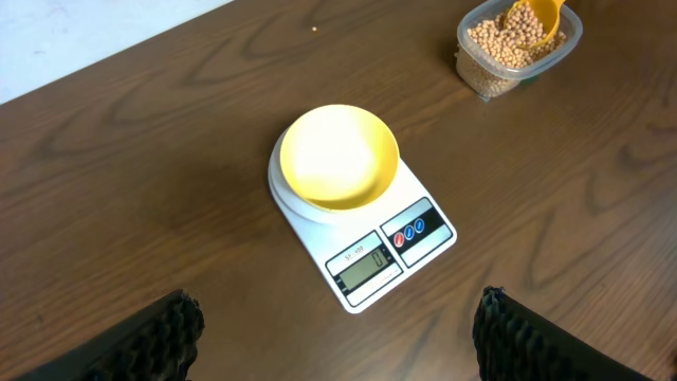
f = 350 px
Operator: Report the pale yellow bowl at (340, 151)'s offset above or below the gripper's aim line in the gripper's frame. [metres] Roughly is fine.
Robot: down: 0.06
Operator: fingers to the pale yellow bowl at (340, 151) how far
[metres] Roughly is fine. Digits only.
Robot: 0.31
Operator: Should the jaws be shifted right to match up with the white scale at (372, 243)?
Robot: Yes.
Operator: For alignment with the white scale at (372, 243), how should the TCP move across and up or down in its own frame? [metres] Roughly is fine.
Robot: right: 0.03, then down: 0.15
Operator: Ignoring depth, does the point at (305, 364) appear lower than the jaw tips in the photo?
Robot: Yes.
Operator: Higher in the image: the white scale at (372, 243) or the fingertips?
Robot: The white scale at (372, 243).
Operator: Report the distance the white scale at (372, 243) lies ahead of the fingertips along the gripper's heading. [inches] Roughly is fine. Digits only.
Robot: 10
